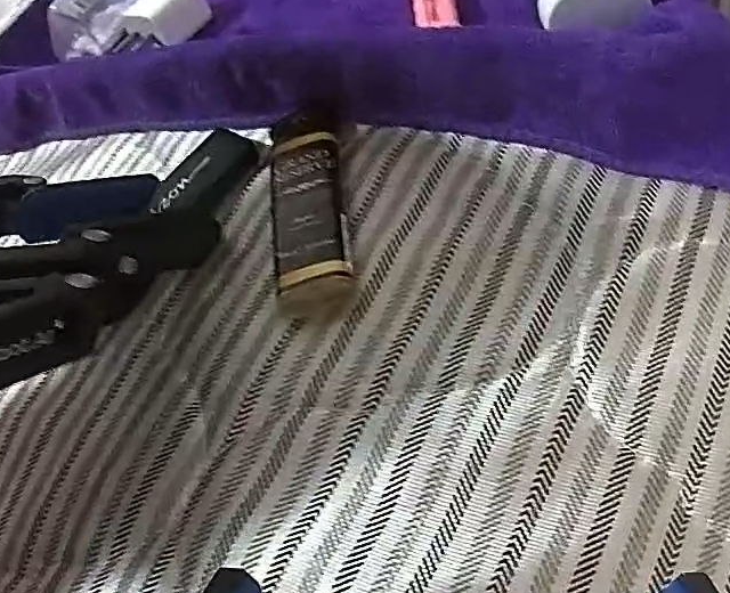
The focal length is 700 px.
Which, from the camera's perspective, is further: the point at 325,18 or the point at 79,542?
the point at 325,18

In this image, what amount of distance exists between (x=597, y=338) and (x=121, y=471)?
0.132m

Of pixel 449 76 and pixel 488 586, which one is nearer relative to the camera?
pixel 488 586

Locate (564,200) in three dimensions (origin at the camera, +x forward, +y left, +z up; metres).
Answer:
(0.192, -0.055, 0.028)

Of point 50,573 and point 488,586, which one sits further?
point 50,573

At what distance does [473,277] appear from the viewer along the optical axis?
0.610 feet

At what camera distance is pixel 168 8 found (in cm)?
28.7

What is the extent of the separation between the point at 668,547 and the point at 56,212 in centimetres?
19.9

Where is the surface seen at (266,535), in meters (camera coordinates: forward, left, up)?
(0.160, 0.025, -0.056)

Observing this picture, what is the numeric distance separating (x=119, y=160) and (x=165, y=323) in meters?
0.097

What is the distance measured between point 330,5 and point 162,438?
19.4 centimetres

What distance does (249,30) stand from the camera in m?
0.292

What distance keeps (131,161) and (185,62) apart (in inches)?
2.12

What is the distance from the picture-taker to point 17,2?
462mm

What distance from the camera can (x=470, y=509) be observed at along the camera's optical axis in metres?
0.150

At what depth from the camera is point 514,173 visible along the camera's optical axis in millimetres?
202

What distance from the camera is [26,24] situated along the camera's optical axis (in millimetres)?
331

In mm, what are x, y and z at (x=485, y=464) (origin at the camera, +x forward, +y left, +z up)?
(154, -27, -38)

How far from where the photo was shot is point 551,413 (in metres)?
0.157

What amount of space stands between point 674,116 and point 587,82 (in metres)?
0.025

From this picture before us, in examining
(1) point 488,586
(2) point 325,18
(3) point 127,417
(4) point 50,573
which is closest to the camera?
(1) point 488,586

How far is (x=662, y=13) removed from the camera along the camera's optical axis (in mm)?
172

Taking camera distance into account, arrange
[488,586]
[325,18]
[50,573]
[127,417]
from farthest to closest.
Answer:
[325,18]
[127,417]
[50,573]
[488,586]
